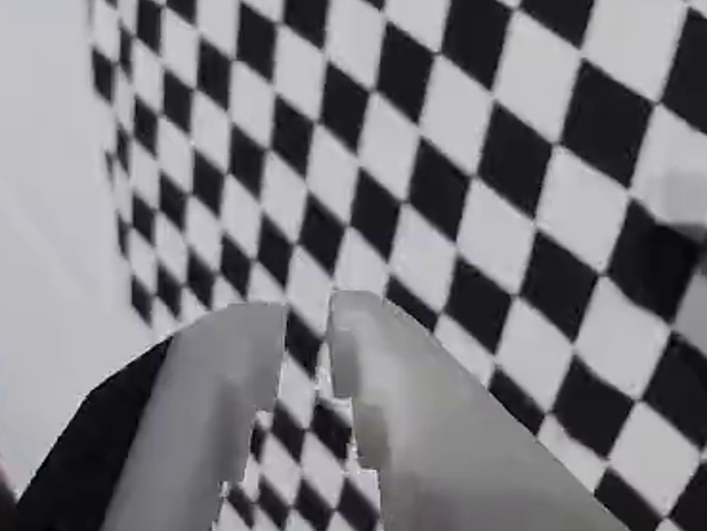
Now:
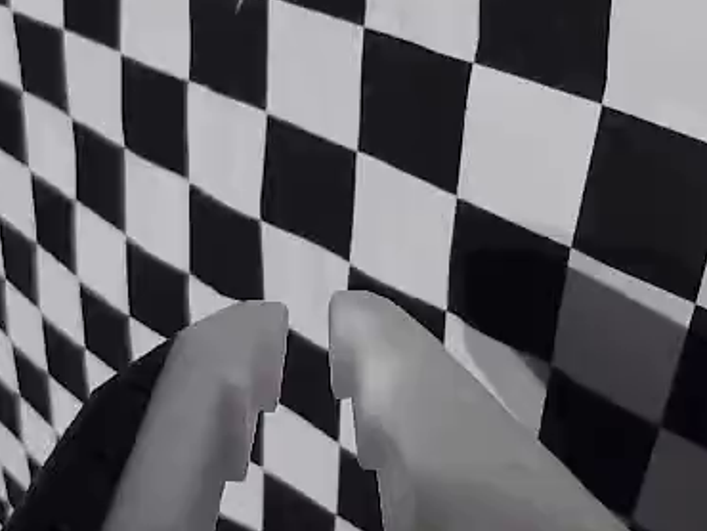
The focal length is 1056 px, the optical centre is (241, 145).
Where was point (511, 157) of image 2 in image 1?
out of view
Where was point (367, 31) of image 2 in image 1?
out of view
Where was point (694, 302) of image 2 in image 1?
out of view
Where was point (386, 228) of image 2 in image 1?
out of view
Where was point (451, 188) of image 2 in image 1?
out of view
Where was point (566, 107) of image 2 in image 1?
out of view
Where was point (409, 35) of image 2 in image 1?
out of view
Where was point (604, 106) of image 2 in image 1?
out of view
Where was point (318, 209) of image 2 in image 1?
out of view
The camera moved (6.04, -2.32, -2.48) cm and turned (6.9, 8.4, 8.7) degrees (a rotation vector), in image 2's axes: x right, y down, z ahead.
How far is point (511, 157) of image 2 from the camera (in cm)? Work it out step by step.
Match in image 1: out of view, so can't triangulate
Depth by eye ≈ 14.1 cm
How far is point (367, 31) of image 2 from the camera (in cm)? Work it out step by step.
Match in image 1: out of view, so can't triangulate
Depth by eye ≈ 15.5 cm
